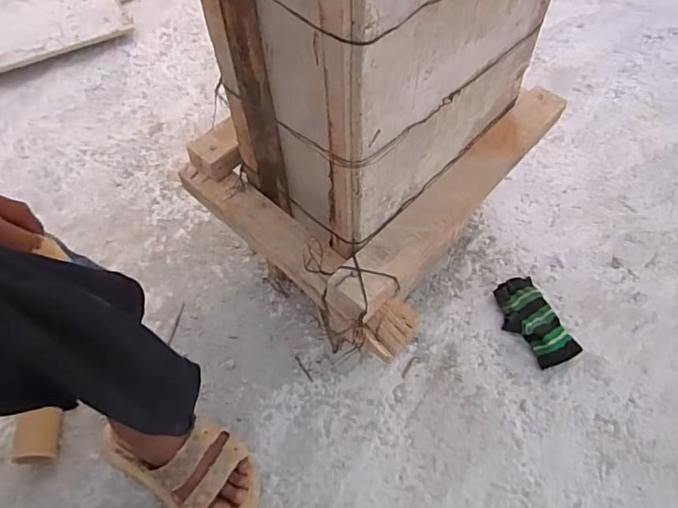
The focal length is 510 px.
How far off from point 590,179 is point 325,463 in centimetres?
76.3

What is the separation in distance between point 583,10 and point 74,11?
147.3 centimetres

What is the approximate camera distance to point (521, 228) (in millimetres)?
972

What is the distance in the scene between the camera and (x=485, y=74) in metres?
0.56

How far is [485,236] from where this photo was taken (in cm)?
96.4

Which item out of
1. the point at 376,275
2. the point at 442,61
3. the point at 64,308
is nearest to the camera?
the point at 64,308

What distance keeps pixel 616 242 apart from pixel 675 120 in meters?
0.42

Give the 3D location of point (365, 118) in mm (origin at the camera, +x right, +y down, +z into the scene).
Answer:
(22, -115, 423)

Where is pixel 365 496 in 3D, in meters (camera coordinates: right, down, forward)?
(0.038, 0.341, 0.731)

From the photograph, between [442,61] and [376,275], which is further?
[376,275]

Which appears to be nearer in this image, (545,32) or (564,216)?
(564,216)

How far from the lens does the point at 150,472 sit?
71.6 cm

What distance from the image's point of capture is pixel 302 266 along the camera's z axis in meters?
0.60

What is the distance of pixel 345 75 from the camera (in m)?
0.39

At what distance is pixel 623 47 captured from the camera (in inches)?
50.64

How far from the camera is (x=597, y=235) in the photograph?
960 millimetres

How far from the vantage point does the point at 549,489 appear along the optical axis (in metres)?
0.72

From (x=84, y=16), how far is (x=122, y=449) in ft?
4.14

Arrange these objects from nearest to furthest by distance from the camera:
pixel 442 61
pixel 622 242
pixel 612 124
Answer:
pixel 442 61, pixel 622 242, pixel 612 124

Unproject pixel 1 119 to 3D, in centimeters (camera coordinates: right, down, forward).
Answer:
(-85.7, -34.3, 128.9)

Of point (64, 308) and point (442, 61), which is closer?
point (64, 308)

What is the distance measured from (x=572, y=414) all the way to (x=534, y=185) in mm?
462

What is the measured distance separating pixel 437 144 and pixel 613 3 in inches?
48.69
